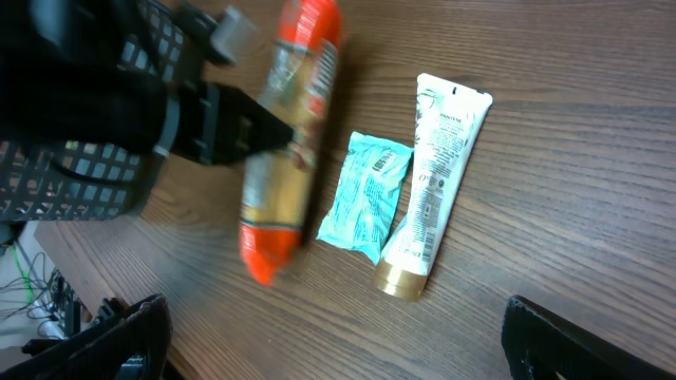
If an object at the centre and the white tube were listed from right to left, would the white tube be listed before or after the centre object? Before.
To approach the white tube, should a gripper at the image's centre head left or right in the picture? Right.
When listing objects in order starting from the image's right edge, does the gold cap at (402, 284) come after or before the gripper? Before.
